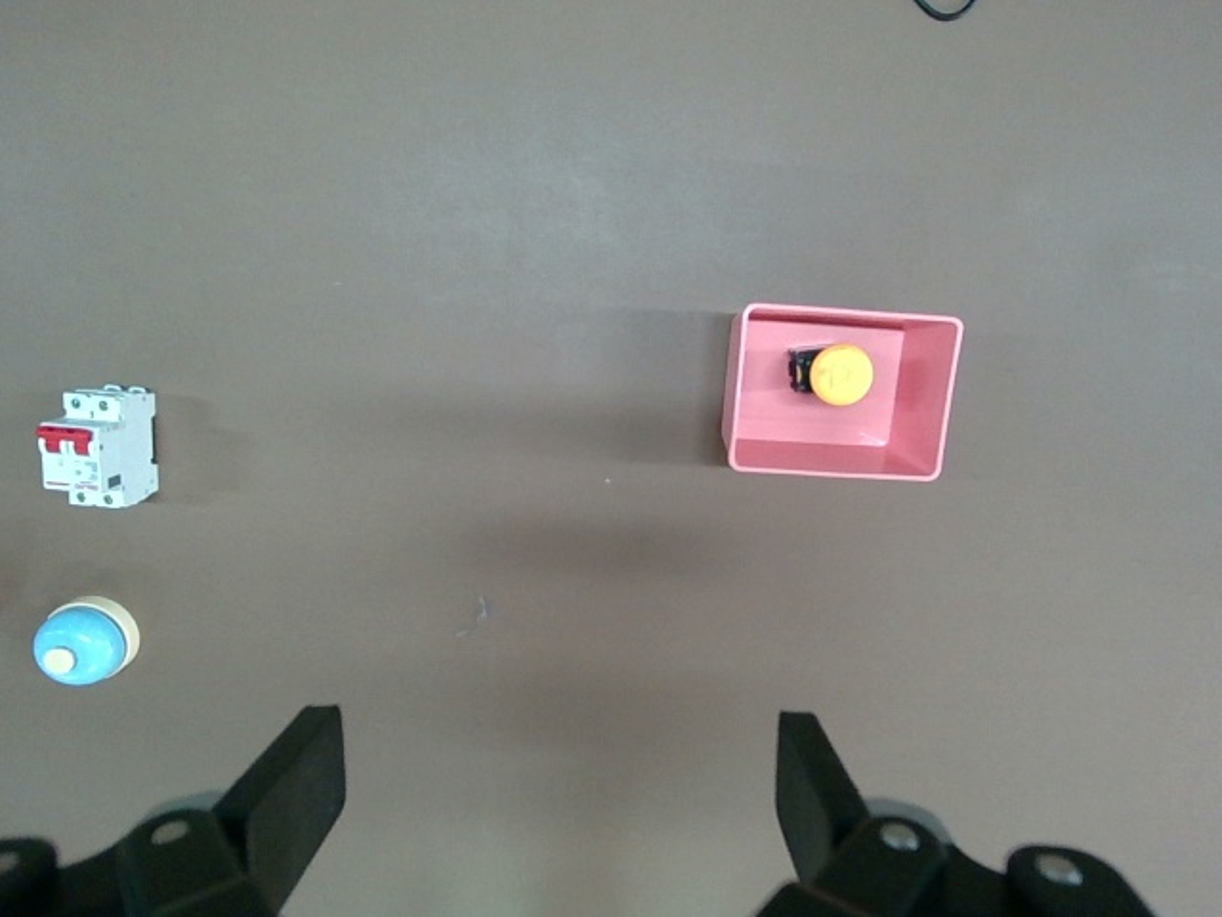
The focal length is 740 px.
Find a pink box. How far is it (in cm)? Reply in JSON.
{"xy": [778, 430], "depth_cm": 55.8}
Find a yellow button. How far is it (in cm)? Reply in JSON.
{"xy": [842, 371], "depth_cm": 46.1}
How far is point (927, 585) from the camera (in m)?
0.59
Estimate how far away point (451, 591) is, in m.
0.57
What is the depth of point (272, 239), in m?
0.51
